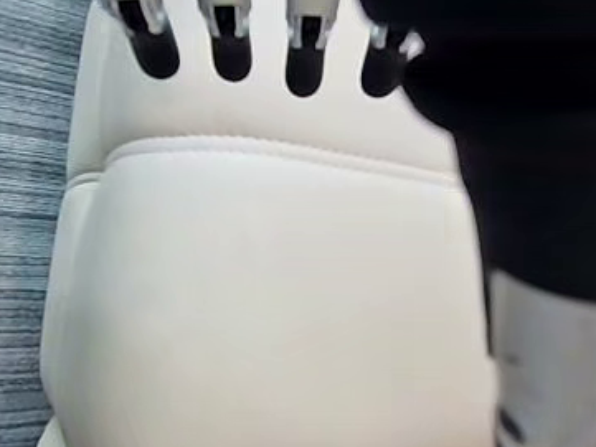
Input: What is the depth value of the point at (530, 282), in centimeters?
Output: About 5.6 centimeters
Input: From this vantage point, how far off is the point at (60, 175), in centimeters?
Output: About 57.8 centimeters
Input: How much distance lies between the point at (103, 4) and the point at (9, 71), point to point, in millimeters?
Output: About 516 millimeters
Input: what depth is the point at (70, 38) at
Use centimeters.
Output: About 57.8 centimeters
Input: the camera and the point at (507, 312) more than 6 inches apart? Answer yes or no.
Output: No
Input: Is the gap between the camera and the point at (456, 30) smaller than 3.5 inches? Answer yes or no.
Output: Yes
